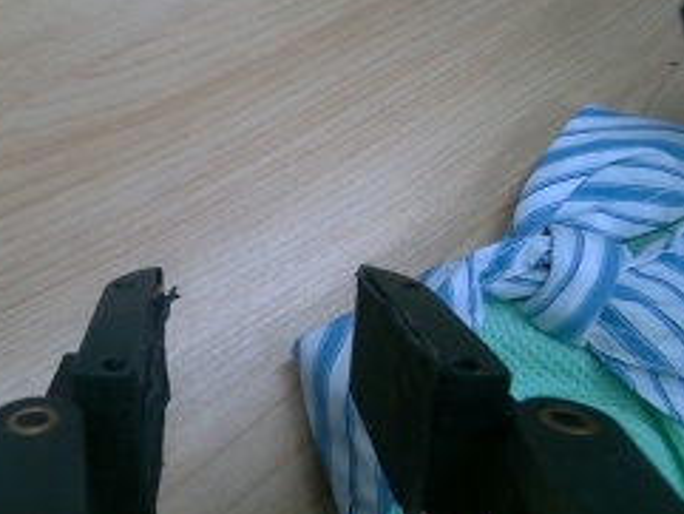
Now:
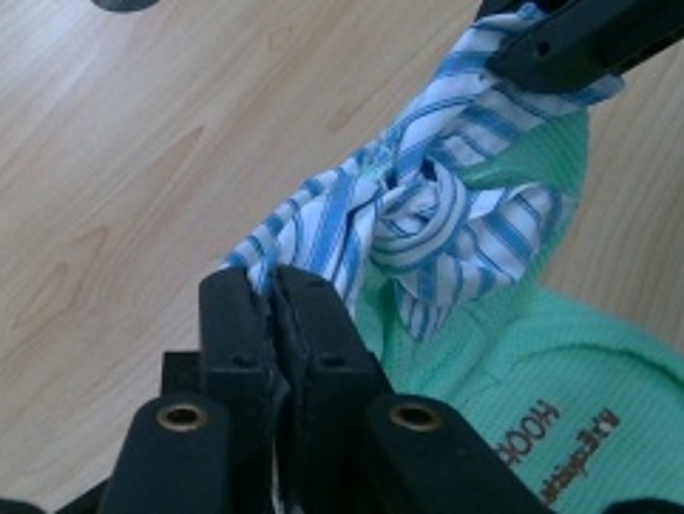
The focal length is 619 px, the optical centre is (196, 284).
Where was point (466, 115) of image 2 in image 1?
moved
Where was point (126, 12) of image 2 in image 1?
out of view
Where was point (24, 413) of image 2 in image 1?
out of view
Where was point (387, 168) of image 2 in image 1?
moved
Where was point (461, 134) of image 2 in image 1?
moved
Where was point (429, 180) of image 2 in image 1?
moved
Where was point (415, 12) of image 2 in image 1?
out of view
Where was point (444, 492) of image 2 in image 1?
on the gripper
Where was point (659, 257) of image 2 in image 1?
out of view
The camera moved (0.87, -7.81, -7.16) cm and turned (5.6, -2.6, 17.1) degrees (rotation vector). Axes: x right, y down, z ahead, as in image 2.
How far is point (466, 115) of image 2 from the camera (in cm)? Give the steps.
In image 1: it moved, so can't triangulate
Depth by eye ≈ 13.3 cm
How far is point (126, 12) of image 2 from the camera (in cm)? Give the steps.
In image 1: out of view, so can't triangulate
Depth by eye ≈ 34.5 cm
